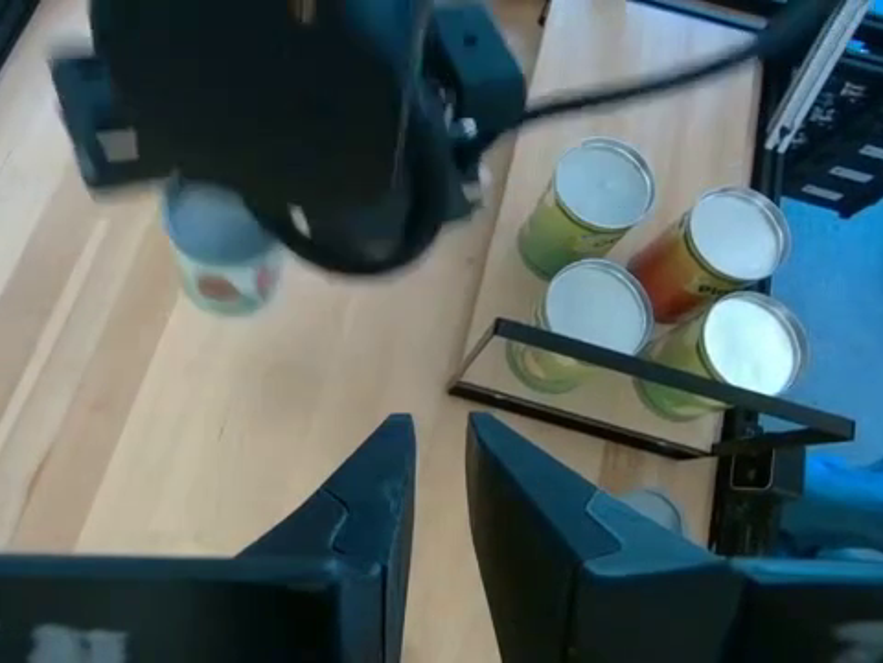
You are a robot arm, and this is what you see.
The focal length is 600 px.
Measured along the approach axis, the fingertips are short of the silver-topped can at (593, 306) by 0.262 meters.
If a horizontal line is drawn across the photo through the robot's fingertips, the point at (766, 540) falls below it.
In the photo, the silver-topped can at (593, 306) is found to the right of the gripper.
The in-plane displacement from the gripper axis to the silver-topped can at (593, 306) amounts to 0.122 meters to the right and 0.054 meters down.
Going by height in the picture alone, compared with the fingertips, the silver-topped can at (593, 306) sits higher.
